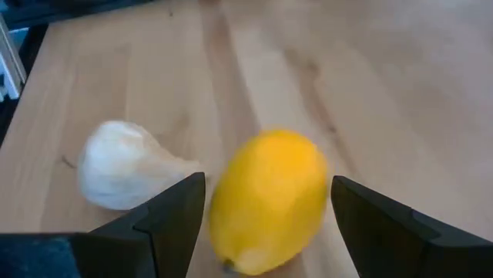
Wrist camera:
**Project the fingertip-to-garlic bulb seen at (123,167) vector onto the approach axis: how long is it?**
1.1cm

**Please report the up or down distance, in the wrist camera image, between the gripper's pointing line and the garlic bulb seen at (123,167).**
0.2cm up

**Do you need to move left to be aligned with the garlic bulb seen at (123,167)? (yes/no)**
Yes

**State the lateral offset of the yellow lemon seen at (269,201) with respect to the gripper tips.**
0.3cm left

